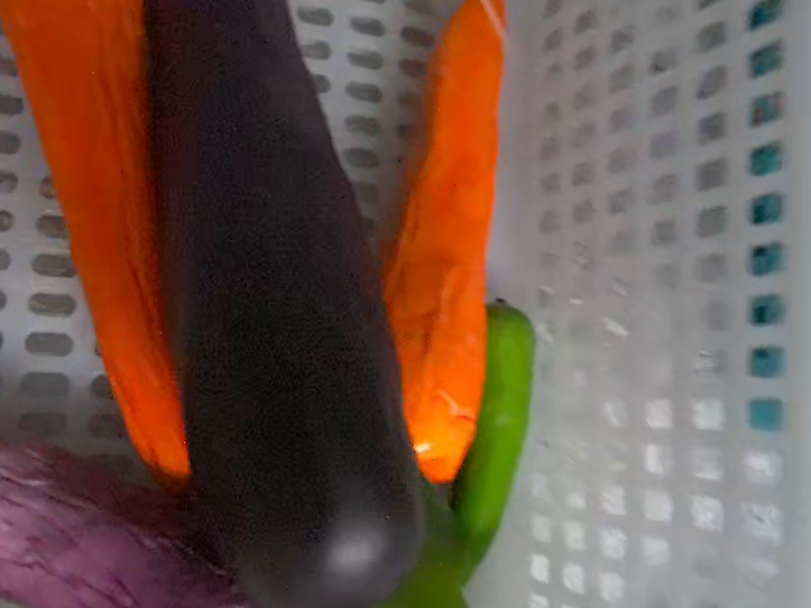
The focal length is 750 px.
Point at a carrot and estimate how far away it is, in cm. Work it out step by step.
Position in the image: (438, 241)
Opposite edges: (395, 228), (488, 234)
Apparent size = √((488 - 395)² + (234 - 228)²) = 93 px
True size ≈ 2.4 cm
Depth = focal length × true size / apparent size = 750 × 2.4 / 93 = 19.4 cm
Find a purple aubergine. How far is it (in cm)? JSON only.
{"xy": [310, 485], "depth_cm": 14.4}
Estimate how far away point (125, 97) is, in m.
0.175
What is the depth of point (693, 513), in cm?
16.8
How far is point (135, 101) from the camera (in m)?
0.176
